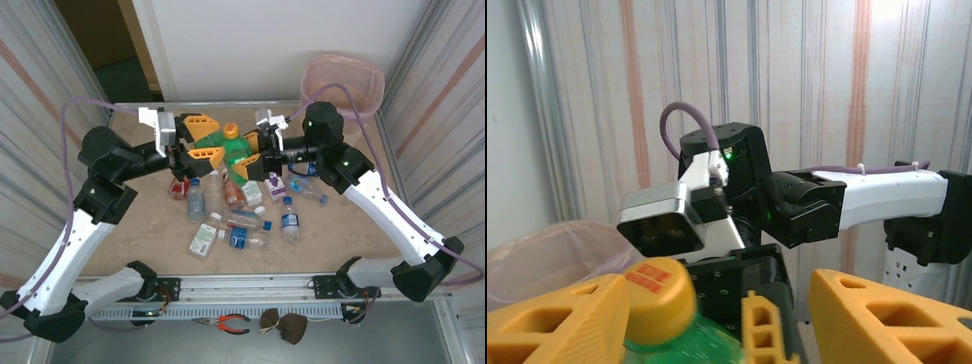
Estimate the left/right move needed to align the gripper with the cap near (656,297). 20 millimetres left
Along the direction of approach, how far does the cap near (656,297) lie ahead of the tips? about 6 millimetres
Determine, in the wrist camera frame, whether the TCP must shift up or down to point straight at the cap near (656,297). down
